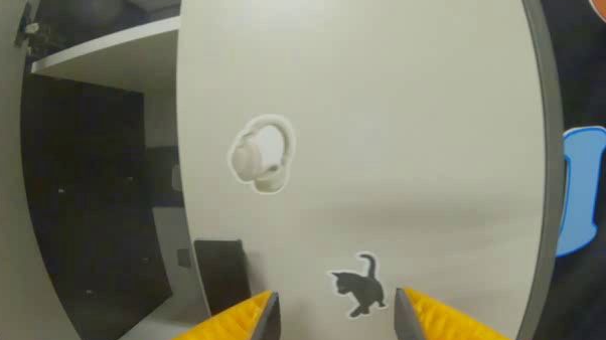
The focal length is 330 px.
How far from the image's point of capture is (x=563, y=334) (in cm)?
49.7

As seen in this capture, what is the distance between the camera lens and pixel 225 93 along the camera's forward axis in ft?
0.682

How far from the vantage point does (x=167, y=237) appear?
59.8 centimetres

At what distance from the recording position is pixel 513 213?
19.0cm

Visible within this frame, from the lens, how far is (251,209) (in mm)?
215

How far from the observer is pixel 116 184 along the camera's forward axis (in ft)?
1.481

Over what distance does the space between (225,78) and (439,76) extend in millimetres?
142

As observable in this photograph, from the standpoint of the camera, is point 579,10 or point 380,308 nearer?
point 380,308

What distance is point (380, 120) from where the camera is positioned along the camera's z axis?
196 mm

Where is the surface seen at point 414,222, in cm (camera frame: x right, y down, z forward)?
(7.3, 4.0, 20.1)

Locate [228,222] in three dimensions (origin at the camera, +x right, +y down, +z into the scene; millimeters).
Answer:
(-53, 42, 219)

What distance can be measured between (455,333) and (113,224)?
49.0cm

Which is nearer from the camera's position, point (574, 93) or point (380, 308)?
point (380, 308)

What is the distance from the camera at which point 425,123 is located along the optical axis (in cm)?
19.2

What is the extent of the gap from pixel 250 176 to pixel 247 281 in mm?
77

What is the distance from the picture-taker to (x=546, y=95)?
0.175 m

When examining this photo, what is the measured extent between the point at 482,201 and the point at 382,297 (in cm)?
10.5

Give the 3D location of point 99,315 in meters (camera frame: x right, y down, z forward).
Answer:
(-0.303, 0.239, 0.355)

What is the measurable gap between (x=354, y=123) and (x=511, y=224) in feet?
0.459

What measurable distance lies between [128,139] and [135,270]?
0.823 feet

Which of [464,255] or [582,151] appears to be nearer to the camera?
[464,255]
